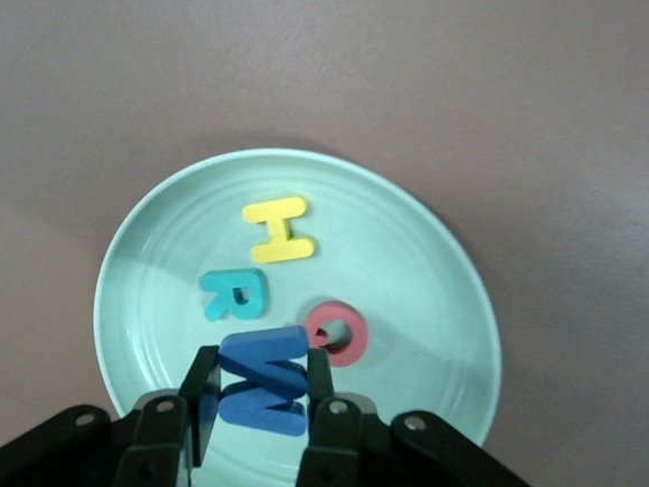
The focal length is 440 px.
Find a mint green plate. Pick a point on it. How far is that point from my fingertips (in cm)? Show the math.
Where the fingertips would meet: pixel (262, 385), depth: about 16.4 cm
Mint green plate: pixel (385, 259), depth: about 21.0 cm
Forward = object depth - fingertip depth = 21.0 - 16.4 = 4.6 cm
Right of the fingertips: about 5.6 cm
Down from the fingertips: about -4.3 cm
Distance = sqrt(forward^2 + right^2 + down^2) = sqrt(4.6^2 + 5.6^2 + (-4.3)^2) = 8.4 cm
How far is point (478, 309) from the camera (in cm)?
18.8
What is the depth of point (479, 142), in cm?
19.7
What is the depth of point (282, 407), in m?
0.146
